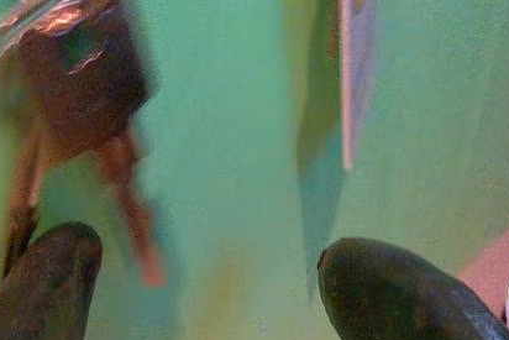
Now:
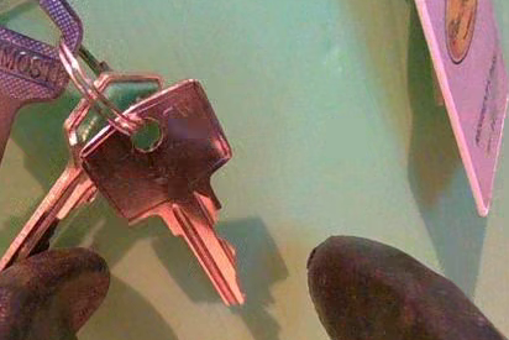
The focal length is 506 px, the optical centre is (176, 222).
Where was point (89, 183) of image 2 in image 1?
moved
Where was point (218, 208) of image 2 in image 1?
moved
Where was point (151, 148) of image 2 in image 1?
moved
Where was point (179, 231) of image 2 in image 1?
moved
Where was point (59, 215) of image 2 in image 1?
moved
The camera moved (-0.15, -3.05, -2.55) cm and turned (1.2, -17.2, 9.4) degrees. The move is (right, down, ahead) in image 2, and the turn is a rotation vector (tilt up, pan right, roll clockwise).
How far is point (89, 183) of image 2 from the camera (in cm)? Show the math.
Same point in image 1: it moved, so can't triangulate
Depth ≈ 9.7 cm
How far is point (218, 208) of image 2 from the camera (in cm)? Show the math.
Same point in image 1: it moved, so can't triangulate
Depth ≈ 10.7 cm
